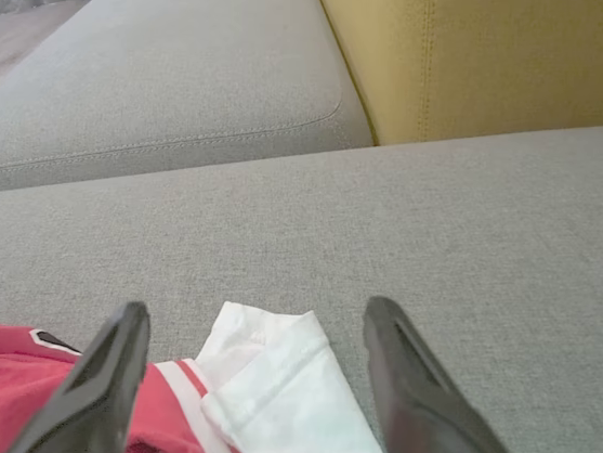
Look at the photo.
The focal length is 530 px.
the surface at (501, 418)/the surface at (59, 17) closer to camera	the surface at (501, 418)
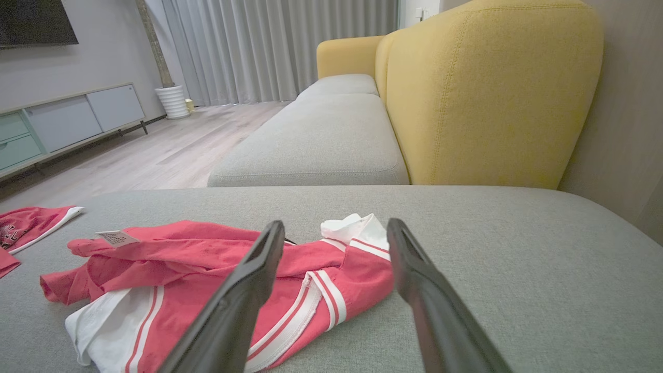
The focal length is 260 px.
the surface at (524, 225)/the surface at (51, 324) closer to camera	the surface at (51, 324)
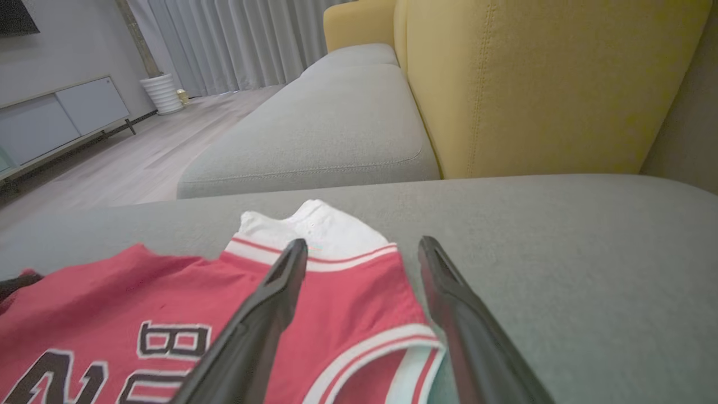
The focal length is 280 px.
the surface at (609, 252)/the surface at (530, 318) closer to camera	the surface at (530, 318)
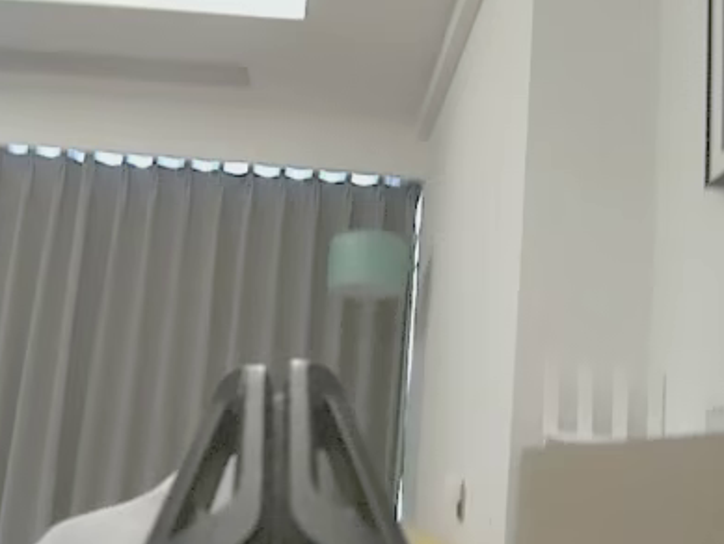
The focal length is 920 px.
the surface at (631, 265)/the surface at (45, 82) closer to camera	the surface at (631, 265)
